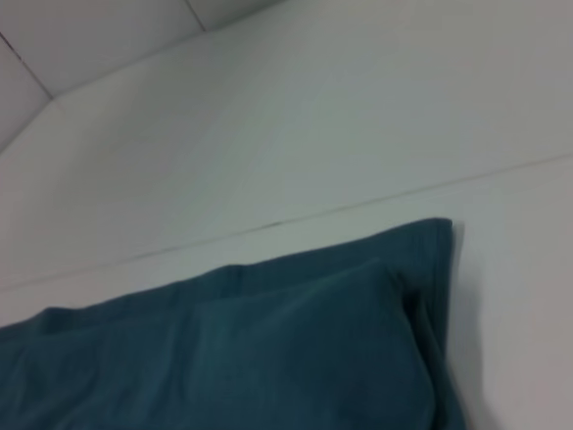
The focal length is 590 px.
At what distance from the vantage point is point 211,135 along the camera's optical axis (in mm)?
698

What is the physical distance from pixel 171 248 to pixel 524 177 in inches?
11.95

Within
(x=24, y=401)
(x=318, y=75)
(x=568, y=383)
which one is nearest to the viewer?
(x=568, y=383)

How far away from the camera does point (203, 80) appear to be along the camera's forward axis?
868 mm

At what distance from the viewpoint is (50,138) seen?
3.364 ft

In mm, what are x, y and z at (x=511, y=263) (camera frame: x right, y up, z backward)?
(126, -28, -334)

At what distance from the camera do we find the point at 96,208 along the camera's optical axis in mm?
696

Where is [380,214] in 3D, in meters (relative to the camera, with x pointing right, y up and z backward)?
(0.068, 0.001, -0.429)

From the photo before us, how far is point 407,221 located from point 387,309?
0.089 m

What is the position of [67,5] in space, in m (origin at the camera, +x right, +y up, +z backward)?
(-0.385, 0.368, -1.060)

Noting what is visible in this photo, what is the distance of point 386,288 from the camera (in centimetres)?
34.1

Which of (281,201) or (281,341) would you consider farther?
(281,201)

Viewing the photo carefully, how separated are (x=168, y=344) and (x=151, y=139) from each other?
423 millimetres

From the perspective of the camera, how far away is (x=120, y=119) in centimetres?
91.7

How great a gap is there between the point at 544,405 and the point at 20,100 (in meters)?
1.127

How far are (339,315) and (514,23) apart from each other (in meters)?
0.353

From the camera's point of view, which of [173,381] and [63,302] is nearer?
[173,381]

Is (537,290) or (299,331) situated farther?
(299,331)

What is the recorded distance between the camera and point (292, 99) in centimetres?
66.5

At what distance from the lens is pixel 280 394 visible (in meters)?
0.334

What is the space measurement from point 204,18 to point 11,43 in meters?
0.389

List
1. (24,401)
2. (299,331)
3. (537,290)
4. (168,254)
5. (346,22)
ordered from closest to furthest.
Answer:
(537,290)
(299,331)
(24,401)
(168,254)
(346,22)

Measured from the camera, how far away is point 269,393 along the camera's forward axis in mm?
339
